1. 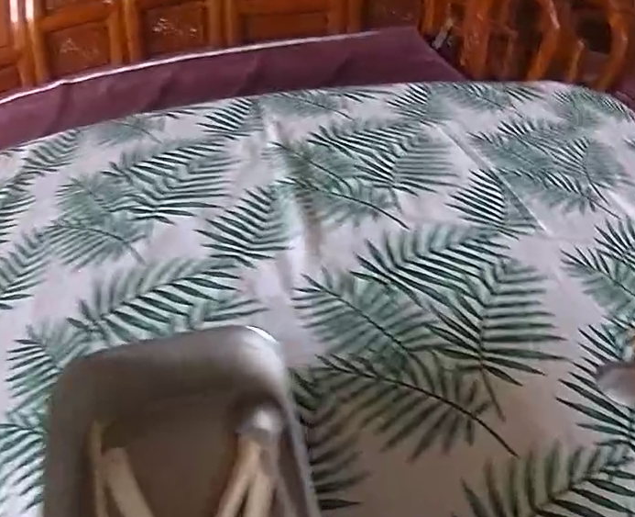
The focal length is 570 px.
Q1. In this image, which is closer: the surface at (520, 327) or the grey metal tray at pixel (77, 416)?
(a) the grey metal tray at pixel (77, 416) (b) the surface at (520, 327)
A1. a

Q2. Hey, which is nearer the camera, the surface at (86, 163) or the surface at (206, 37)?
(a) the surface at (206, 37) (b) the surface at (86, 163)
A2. b

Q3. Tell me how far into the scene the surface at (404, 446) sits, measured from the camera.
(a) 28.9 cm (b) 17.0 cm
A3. a

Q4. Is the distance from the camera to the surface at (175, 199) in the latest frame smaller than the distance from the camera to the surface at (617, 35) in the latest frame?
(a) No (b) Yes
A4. b

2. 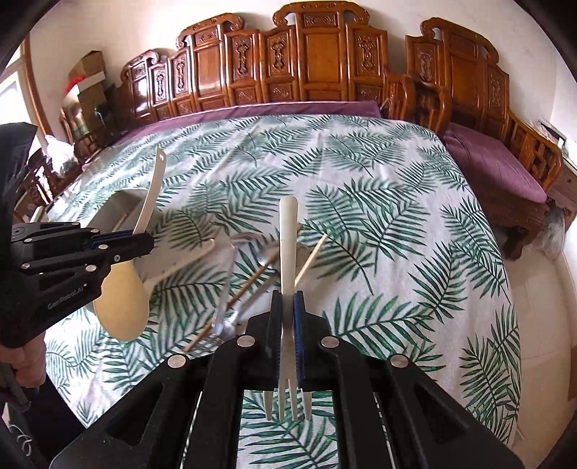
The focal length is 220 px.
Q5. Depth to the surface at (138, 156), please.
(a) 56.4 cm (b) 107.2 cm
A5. a

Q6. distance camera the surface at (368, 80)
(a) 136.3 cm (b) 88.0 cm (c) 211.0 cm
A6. b

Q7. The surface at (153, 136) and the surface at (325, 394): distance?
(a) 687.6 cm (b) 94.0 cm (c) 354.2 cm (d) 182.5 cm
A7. b

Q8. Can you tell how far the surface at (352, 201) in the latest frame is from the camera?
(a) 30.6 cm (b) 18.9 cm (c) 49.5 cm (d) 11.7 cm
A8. a

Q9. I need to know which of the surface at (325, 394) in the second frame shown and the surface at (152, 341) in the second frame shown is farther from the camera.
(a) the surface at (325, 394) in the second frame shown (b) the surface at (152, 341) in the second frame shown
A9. b

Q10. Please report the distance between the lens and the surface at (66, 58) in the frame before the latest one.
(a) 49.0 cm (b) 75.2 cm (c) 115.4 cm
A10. c

